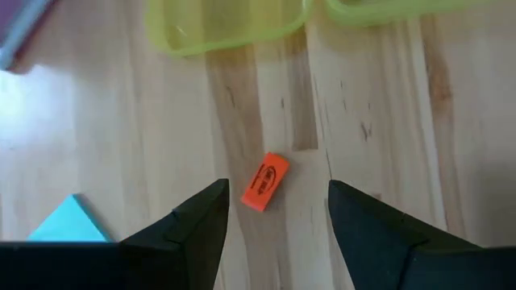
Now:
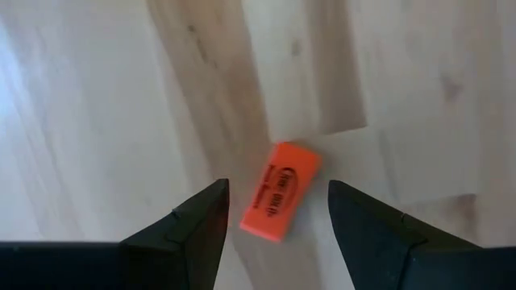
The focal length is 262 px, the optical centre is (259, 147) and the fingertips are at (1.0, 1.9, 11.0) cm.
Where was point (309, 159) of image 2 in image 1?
[283, 163]
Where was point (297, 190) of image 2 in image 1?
[275, 180]
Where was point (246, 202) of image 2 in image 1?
[246, 184]
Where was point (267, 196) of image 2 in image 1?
[258, 182]
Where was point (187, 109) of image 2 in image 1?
[221, 131]
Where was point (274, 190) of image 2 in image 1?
[263, 179]
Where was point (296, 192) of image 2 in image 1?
[274, 181]
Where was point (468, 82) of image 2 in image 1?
[374, 130]
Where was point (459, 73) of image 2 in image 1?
[369, 124]
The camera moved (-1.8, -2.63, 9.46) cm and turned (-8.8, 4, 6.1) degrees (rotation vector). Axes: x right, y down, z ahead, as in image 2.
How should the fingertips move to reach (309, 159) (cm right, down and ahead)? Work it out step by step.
Match in image 1: (283, 163)
Lens distortion: small
With the camera's turn undone = (283, 163) rotated by (8.8, -4, -6.1) degrees = (264, 121)
Parallax in x = 264 − 309 = -45 px
Pixels from centre = 264 − 259 = 5 px
Depth = (focal length × move right − pixels from centre × move ahead) ÷ parallax = (262 × (-1.8) − 5 × 9.46) ÷ (-45) = (-471.6 − 47.3) ÷ (-45) = -518.9 ÷ (-45) = 11.5 cm
Right of the camera = (x − centre x) × depth ÷ focal length = (309 − 259) × 11.5 ÷ 262 = 2.2 cm
Down from the camera = (y − centre y) × depth ÷ focal length = (159 − 147) × 11.5 ÷ 262 = 0.5 cm
From the fingertips = (right, down, depth) − fingertips = (2.2, 0.5, 11.5) − (1.0, 1.9, 11.0) = (1.2, -1.4, 0.5) cm
Between the fingers? maybe
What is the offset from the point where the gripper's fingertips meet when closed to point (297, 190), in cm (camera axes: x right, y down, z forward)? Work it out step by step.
Match in image 1: (275, 180)
Lens distortion: small
With the camera's turn undone = (275, 180) rotated by (8.8, -4, -6.1) degrees = (258, 139)
Parallax in y = 139 − 190 = -51 px
Pixels from centre = 139 − 147 = -8 px
Depth = (focal length × move down − pixels from centre × move ahead) ÷ parallax = (262 × (-2.63) − (-8) × 9.46) ÷ (-51) = (-689.06 − (-75.68)) ÷ (-51) = -613.38 ÷ (-51) = 12.0 cm
Right of the camera = (x − centre x) × depth ÷ focal length = (297 − 259) × 12.0 ÷ 262 = 1.7 cm
Down from the camera = (y − centre y) × depth ÷ focal length = (190 − 147) × 12.0 ÷ 262 = 2.0 cm
From the fingertips = (right, down, depth) − fingertips = (1.7, 2.0, 12.0) − (1.0, 1.9, 11.0) = (0.7, 0.1, 1.0) cm
Between the fingers? maybe
